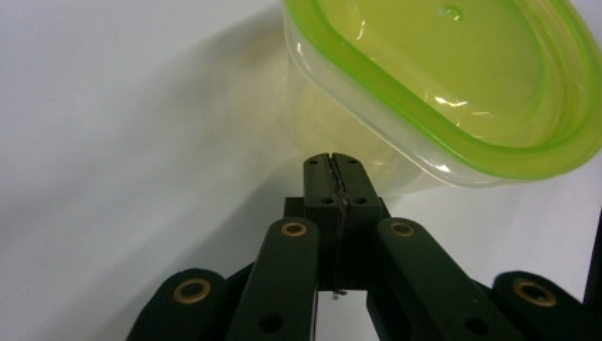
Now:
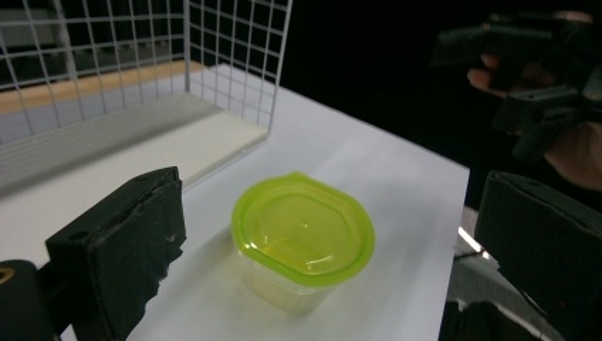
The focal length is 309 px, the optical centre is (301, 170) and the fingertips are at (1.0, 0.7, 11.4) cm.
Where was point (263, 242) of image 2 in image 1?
[355, 30]
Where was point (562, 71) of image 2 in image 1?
out of view
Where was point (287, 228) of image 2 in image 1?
[409, 12]
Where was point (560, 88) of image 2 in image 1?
out of view
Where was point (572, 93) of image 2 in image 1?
out of view
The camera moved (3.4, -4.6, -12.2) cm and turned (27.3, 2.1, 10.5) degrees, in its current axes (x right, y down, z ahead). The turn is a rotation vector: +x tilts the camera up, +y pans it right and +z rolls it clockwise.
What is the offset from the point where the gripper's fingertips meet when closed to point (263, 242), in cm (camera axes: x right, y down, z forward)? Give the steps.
Match in image 1: (355, 30)
Lens distortion: small
Without the rotation = (355, 30) rotated by (-27.3, -2.1, -10.5) degrees = (328, 180)
Parallax in x = 328 - 263 = 65 px
Pixels from centre = 328 - 301 = 27 px
Depth = (focal length * move right - pixels from centre * move ahead) / parallax = (309 * 3.4 - 27 * (-12.2)) / 65 = (1050.6 - (-329.4)) / 65 = 1380 / 65 = 21.2 cm
Right of the camera = (x - centre x) * depth / focal length = (263 - 301) * 21.2 / 309 = -2.6 cm
Down from the camera = (y - centre y) * depth / focal length = (242 - 170) * 21.2 / 309 = 4.9 cm
From the fingertips = (right, down, depth) - fingertips = (-2.6, 4.9, 21.2) - (1.0, 0.7, 11.4) = (-3.6, 4.2, 9.8) cm
Is that point where the fingertips would close? no
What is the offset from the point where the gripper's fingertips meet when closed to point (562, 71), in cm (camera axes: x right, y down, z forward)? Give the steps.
Match in image 1: out of view, so can't triangulate
Estimated depth ≈ 22.1 cm
Right of the camera ≈ 18.9 cm
Down from the camera ≈ -7.2 cm
From the fingertips = (right, down, depth) - fingertips = (18.9, -7.2, 22.1) - (1.0, 0.7, 11.4) = (17.9, -7.9, 10.7) cm
Is that point where the fingertips would close? no
